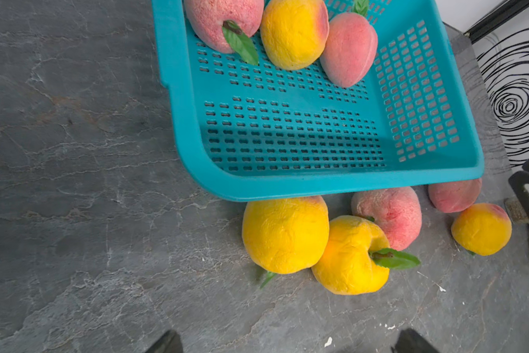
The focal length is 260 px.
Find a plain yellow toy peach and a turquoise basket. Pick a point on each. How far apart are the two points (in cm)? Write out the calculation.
Plain yellow toy peach: pixel (295, 27), depth ~ 26.0 cm
Turquoise basket: pixel (276, 135), depth ~ 29.8 cm
Offset across the image ~ 9.4 cm
Depth offset = 29.8 - 26.0 = 3.8 cm
Distance = sqrt(offset across the image**2 + depth offset**2) = sqrt(9.4**2 + 3.8**2) = 10.1 cm
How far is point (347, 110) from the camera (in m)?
0.368
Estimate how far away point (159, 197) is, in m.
0.221
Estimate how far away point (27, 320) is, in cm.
16.5
